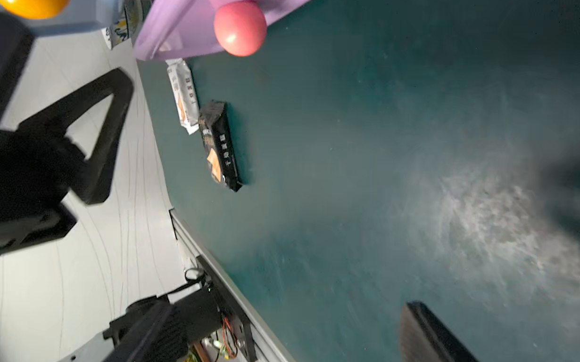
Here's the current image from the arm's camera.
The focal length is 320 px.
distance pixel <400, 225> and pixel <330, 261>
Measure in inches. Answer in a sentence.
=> The distance is about 2.7 inches.
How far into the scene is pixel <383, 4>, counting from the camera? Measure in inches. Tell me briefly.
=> Depth: 5.1 inches.
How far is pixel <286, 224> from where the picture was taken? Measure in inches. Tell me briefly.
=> Looks like 9.9 inches.
